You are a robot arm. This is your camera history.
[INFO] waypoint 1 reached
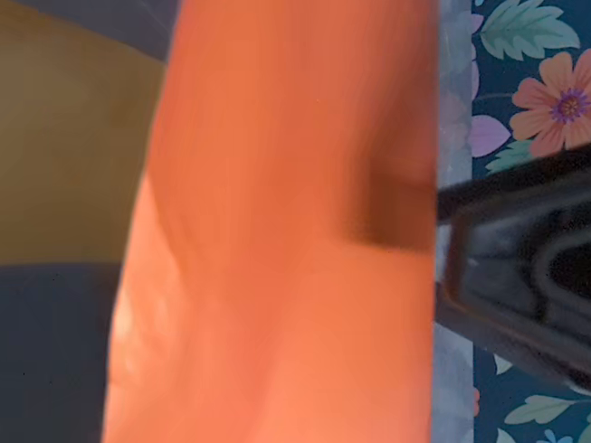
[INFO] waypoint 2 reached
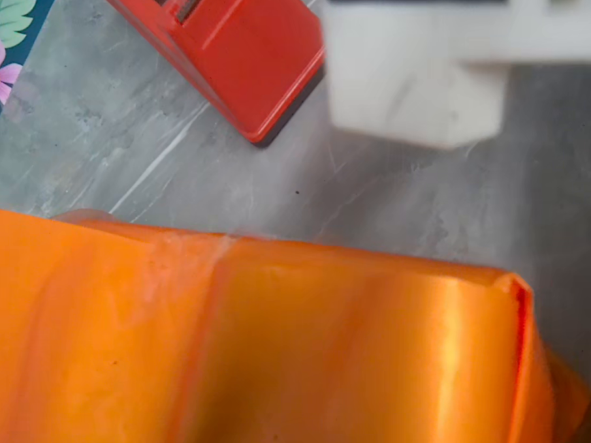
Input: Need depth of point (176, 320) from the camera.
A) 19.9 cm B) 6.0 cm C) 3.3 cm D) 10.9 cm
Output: D
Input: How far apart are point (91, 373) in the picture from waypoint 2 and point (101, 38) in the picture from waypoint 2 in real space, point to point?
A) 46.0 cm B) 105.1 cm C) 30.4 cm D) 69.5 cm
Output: C
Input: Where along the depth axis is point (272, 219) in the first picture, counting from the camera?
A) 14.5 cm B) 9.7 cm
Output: B
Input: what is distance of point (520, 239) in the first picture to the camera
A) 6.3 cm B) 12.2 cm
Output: B
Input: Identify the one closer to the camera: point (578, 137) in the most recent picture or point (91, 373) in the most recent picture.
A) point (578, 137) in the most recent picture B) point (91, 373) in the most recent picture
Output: B
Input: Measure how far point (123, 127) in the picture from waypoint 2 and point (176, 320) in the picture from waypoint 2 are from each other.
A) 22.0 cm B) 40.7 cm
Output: A
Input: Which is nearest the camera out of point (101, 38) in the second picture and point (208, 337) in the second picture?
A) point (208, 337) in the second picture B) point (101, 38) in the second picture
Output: A
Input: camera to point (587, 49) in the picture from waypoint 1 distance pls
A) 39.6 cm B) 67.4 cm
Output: B
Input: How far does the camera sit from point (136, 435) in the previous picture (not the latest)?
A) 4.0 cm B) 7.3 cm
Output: B
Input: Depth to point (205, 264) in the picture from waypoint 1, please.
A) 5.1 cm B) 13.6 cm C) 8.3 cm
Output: C
